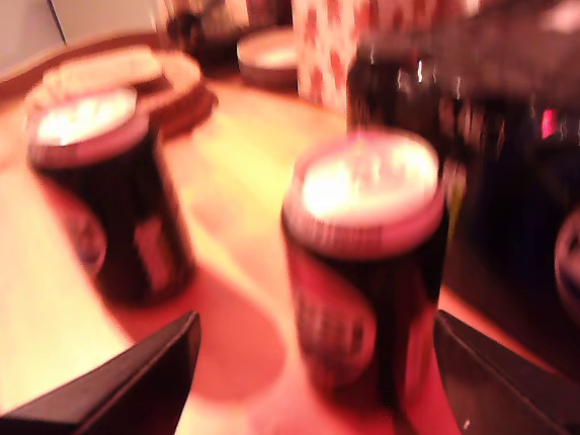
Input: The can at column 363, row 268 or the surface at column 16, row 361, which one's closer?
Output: The can at column 363, row 268.
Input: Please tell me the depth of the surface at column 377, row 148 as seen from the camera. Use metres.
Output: ~0.18 metres.
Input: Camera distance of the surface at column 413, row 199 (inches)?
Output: ~6 inches.
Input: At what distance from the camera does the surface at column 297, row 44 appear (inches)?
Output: ~19 inches.
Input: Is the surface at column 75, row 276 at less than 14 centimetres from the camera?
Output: No.
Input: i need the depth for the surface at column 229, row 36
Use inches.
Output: ~23 inches.
